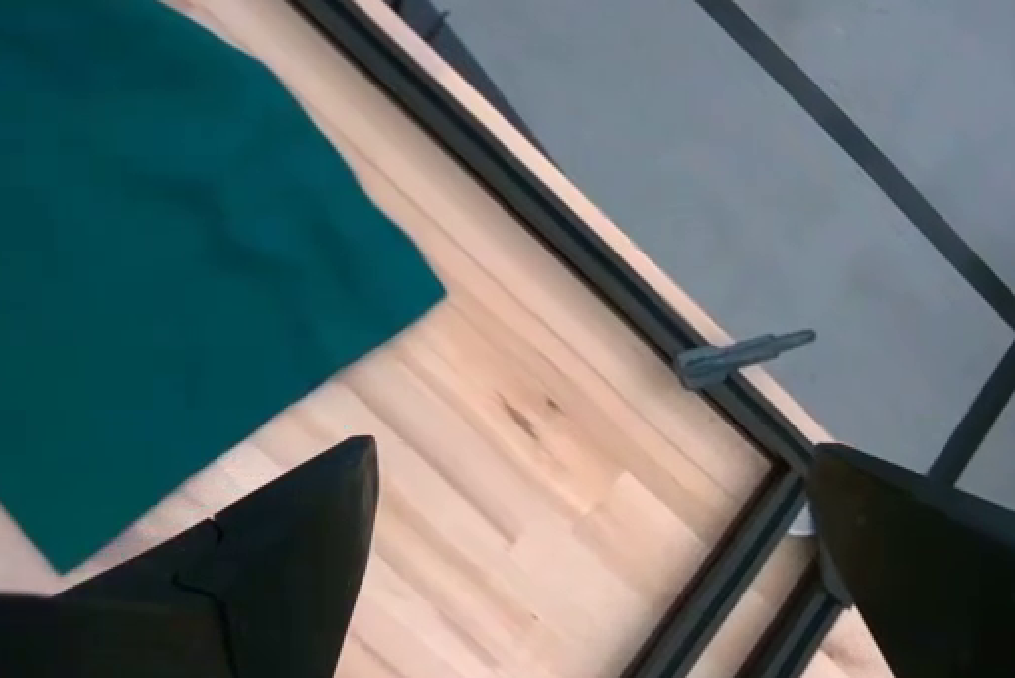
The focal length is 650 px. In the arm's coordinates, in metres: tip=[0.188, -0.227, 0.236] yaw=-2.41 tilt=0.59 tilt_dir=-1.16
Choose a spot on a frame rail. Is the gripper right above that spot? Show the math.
Frame rail: at (694, 595)
Going straight down, the gripper lands at: (453, 479)
Offset right in the image ≈ 0.131 m
Offset up in the image ≈ -0.062 m
Image right, in the arm's axes = (cos(yaw), sin(yaw)) = (cos(-2.41), sin(-2.41)) = (-0.744, -0.668)
Image up, in the arm's axes = (-sin(yaw), cos(yaw)) = (0.668, -0.744)
Move = offset right × image right + offset up × image up = 0.131 × (-0.744, -0.668) + (-0.062) × (0.668, -0.744) = (-0.139, -0.041) m
Target = tip + move = (0.188, -0.227) + (-0.139, -0.041) = (0.049, -0.268) m
Distance to move = √((-0.139)² + (-0.041)²) = 0.145 m
Lined up (within 0.02 m)? 0.145 ≥ 0.02, so no
